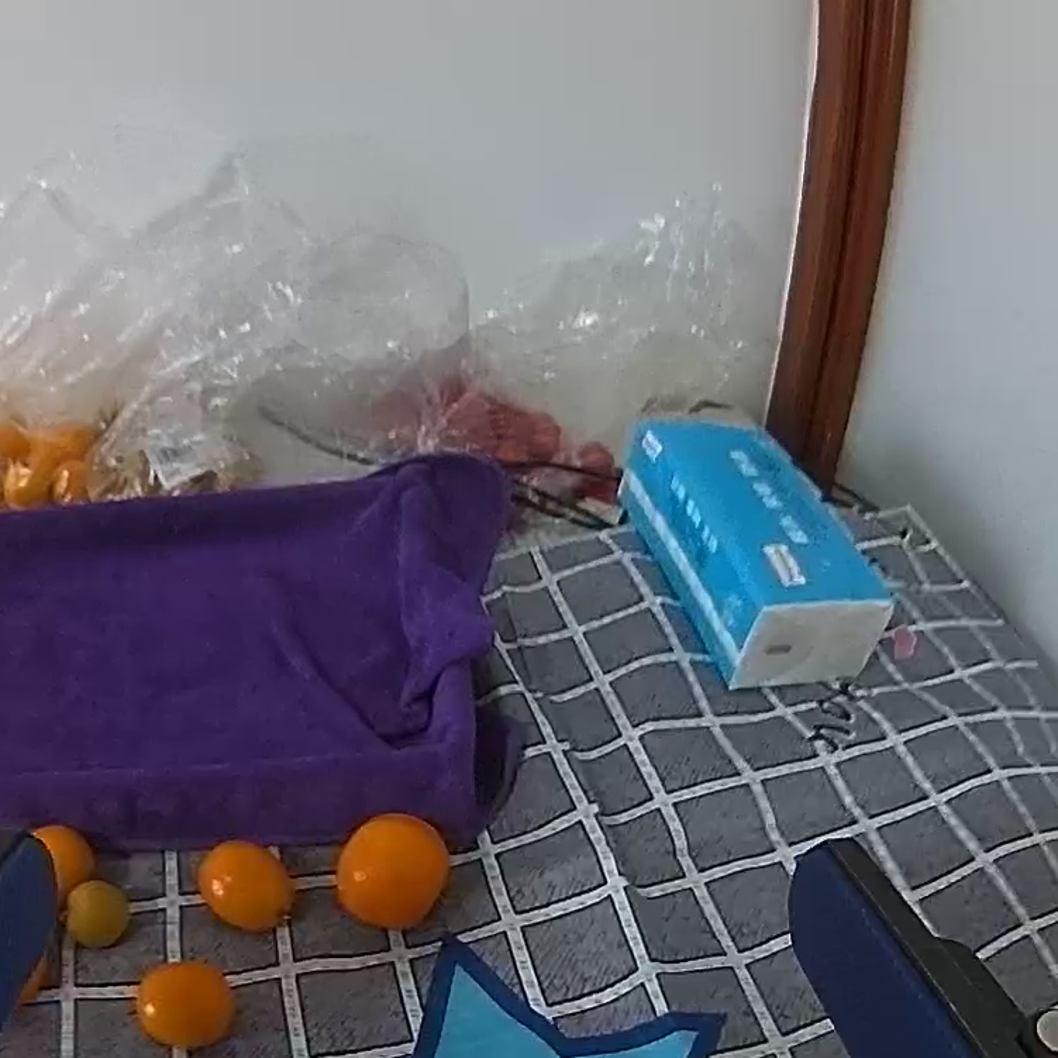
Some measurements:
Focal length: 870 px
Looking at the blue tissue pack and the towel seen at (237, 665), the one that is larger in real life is the towel.
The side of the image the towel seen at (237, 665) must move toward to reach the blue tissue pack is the right.
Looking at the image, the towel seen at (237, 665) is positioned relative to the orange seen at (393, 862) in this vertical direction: up.
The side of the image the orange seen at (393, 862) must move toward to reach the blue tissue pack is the right.
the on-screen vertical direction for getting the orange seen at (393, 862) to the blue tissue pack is up
